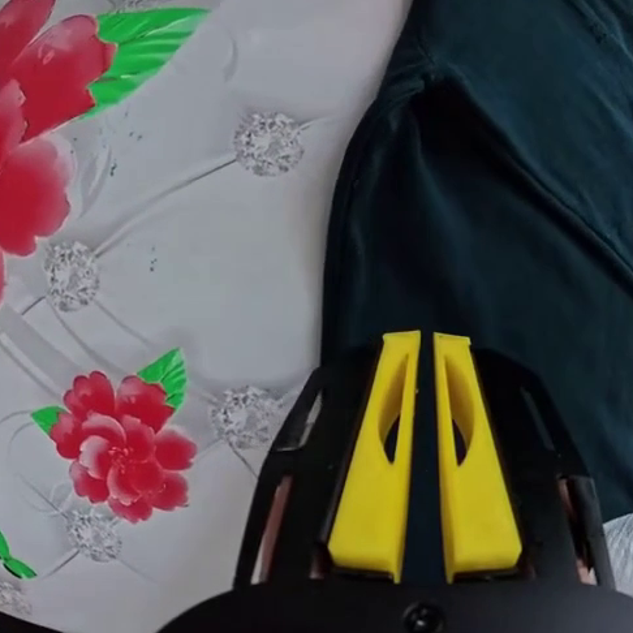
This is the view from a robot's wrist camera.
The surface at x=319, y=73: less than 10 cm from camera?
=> No.
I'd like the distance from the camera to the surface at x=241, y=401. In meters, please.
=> 0.169
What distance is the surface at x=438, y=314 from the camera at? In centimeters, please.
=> 17.2
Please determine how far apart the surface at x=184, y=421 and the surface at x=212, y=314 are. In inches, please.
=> 2.0
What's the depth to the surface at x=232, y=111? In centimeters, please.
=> 15.8
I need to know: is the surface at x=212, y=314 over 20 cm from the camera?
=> No.
